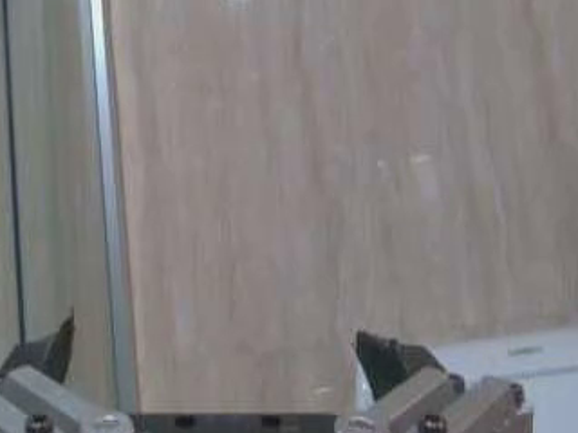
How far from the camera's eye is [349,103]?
1.022 m

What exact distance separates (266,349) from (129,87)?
1.369ft

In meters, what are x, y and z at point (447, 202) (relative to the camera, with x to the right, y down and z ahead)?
(0.252, -0.018, 1.013)

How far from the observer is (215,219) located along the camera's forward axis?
100.6cm

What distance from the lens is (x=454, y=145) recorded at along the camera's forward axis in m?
1.020

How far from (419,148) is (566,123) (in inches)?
9.11

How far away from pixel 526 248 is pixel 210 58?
56.9 cm

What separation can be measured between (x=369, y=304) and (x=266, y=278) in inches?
6.68

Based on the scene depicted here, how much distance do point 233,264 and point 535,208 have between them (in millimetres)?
491

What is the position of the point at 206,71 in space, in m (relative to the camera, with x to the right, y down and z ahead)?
(-0.147, -0.193, 1.025)

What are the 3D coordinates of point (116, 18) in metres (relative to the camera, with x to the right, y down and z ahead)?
(-0.316, -0.271, 1.029)

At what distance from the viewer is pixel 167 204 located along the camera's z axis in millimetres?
1007

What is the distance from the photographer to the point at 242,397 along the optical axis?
38.85 inches

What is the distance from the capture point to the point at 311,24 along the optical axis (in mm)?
1032

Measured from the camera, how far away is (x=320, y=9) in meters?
1.034

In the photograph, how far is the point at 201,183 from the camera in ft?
3.313

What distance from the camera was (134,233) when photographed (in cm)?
99.1

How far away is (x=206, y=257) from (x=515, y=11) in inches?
23.76
